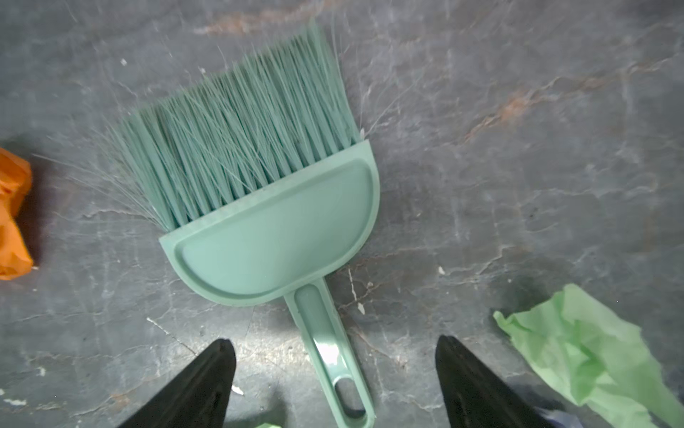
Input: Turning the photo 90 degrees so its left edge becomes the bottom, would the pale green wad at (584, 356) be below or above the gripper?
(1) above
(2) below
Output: 1
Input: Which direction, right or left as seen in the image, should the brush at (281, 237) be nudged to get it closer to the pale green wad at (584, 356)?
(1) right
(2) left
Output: 1
